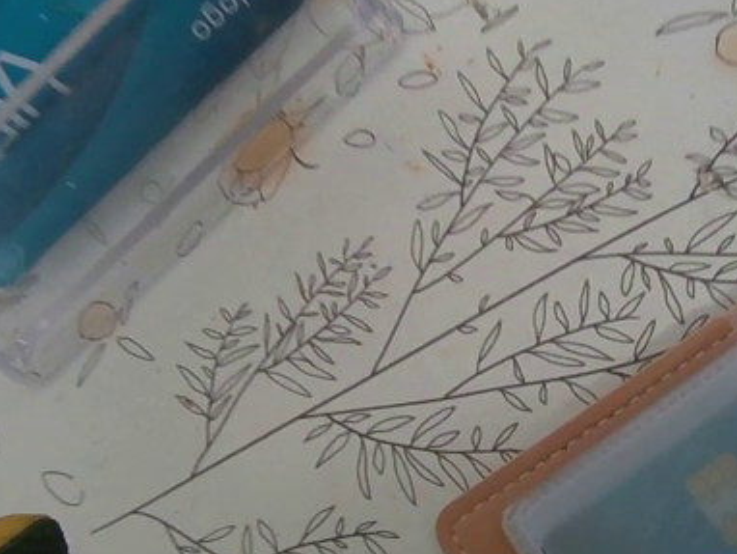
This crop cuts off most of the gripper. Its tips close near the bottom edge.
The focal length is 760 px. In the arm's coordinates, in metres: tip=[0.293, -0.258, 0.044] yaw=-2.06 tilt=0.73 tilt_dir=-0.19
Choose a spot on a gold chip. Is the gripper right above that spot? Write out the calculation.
Gold chip: pixel (730, 498)
Spot straight below the gripper: (484, 526)
Offset right in the image ≈ 0.037 m
Offset up in the image ≈ 0.004 m
Image right, in the arm's axes = (cos(yaw), sin(yaw)) = (cos(-2.06), sin(-2.06)) = (-0.470, -0.883)
Image up, in the arm's axes = (-sin(yaw), cos(yaw)) = (0.883, -0.470)
Move = offset right × image right + offset up × image up = 0.037 × (-0.470, -0.883) + 0.004 × (0.883, -0.470) = (-0.014, -0.035) m
New position = tip + move = (0.293, -0.258) + (-0.014, -0.035) = (0.279, -0.293) m
Distance to move = √((-0.014)² + (-0.035)²) = 0.038 m
Lined up (within 0.02 m)? 0.038 ≥ 0.02, so no
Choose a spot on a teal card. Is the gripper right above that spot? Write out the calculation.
Teal card: pixel (0, 55)
Spot straight below the gripper: (484, 526)
Offset right in the image ≈ -0.074 m
Offset up in the image ≈ 0.079 m
Image right, in the arm's axes = (cos(yaw), sin(yaw)) = (cos(-2.06), sin(-2.06)) = (-0.470, -0.883)
Image up, in the arm's axes = (-sin(yaw), cos(yaw)) = (0.883, -0.470)
Move = offset right × image right + offset up × image up = -0.074 × (-0.470, -0.883) + 0.079 × (0.883, -0.470) = (0.105, 0.028) m
New position = tip + move = (0.293, -0.258) + (0.105, 0.028) = (0.398, -0.230) m
Distance to move = √(0.105² + 0.028²) = 0.109 m
Lined up (within 0.02 m)? 0.109 ≥ 0.02, so no
